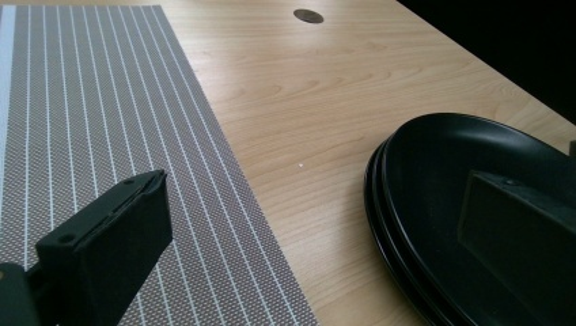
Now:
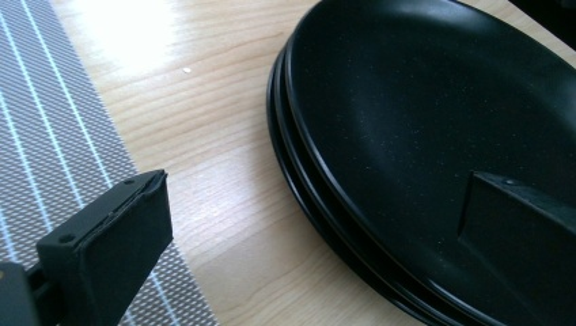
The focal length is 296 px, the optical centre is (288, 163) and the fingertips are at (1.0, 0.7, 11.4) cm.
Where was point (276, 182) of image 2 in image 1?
[365, 254]
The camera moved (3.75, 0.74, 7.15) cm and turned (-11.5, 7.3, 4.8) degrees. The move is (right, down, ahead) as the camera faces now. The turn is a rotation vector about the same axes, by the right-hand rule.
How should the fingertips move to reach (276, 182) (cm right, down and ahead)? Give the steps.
Match in image 1: (365, 254)
Lens distortion: small
Corrected for the turn = (365, 254) rotated by (11.5, -7.3, -4.8) degrees = (328, 186)
Disparity in x = 328 - 276 = 52 px
Pixels from centre = 328 - 288 = 40 px
Depth = (focal length × move right - pixels from centre × move ahead) / disparity = (296 × 3.75 - 40 × 7.15) / 52 = (1110 - 286) / 52 = 824 / 52 = 15.8 cm
Right of the camera = (x - centre x) × depth / focal length = (276 - 288) × 15.8 / 296 = -0.6 cm
Down from the camera = (y - centre y) × depth / focal length = (182 - 163) × 15.8 / 296 = 1.0 cm
From the fingertips = (right, down, depth) - fingertips = (-0.6, 1.0, 15.8) - (1.0, 0.7, 11.4) = (-1.6, 0.3, 4.4) cm
Between the fingers? no
